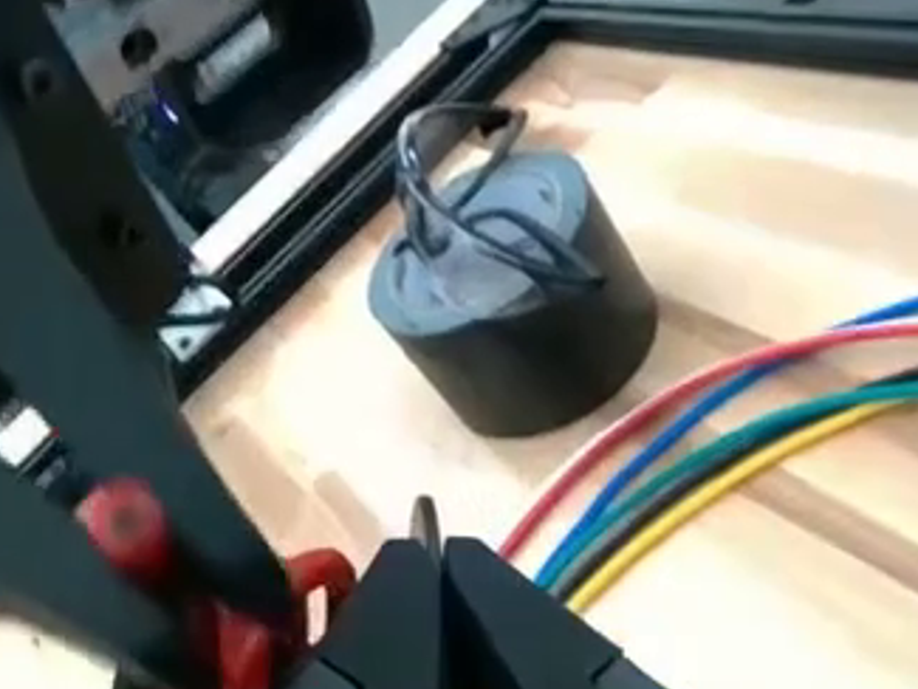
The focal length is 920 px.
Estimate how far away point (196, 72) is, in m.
0.150
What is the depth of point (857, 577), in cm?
28.1
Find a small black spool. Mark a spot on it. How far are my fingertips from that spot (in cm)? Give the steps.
Where the fingertips would meet: at (443, 569), depth ≈ 10.9 cm
Small black spool: at (523, 345), depth ≈ 35.6 cm
Ahead = object depth - fingertip depth = 35.6 - 10.9 = 24.7 cm
Right of the fingertips ≈ 5.5 cm
Down from the fingertips ≈ -4.5 cm
Distance = √(ahead² + right² + down²) = √(24.7² + 5.5² + (-4.5)²) = 25.7 cm
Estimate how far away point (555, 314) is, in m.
0.346
